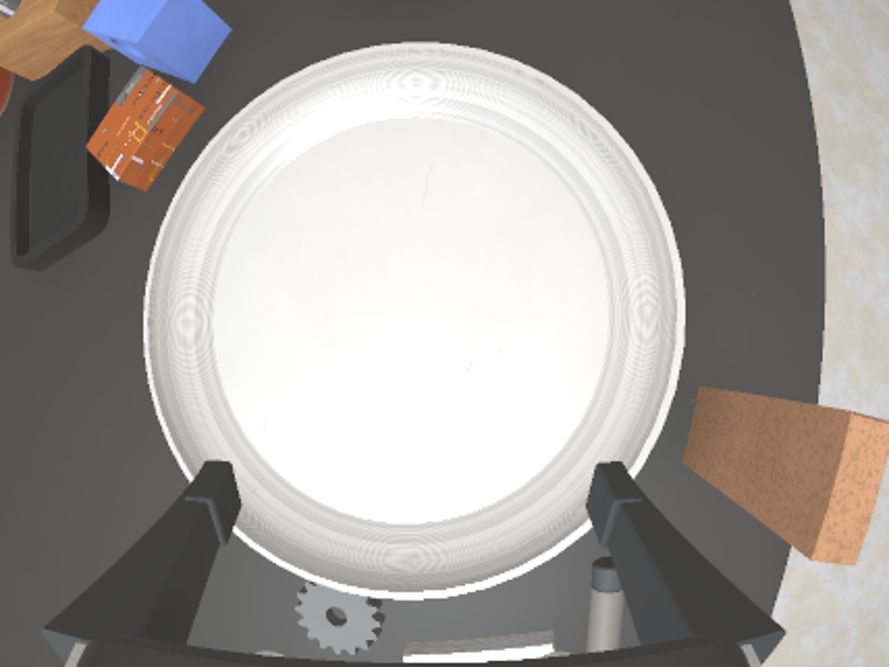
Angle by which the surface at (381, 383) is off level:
0 deg
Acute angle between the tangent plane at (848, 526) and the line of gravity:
90 deg
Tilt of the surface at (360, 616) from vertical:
89 deg
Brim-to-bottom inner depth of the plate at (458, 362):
1 inch
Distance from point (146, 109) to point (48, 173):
5 inches
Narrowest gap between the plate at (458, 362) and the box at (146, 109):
2 inches
